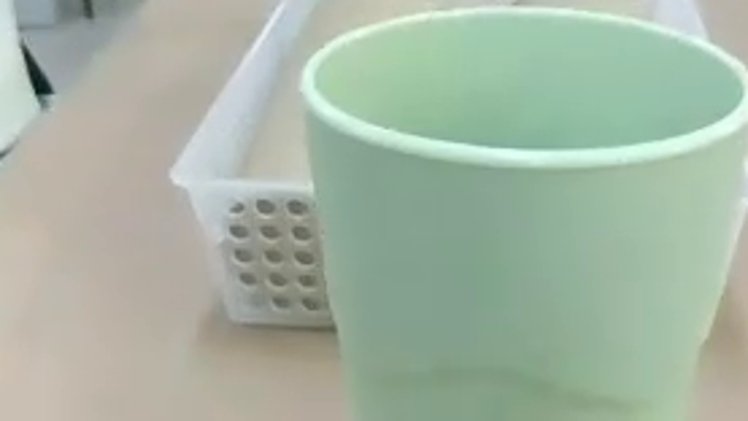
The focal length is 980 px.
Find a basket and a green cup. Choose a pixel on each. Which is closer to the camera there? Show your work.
Basket: pixel (260, 222), depth ≈ 35.0 cm
Green cup: pixel (530, 168), depth ≈ 14.1 cm
Compare the depths: 14.1 < 35.0
Closer: green cup
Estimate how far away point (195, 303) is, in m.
0.407
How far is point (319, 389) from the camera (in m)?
0.355
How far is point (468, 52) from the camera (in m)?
0.200
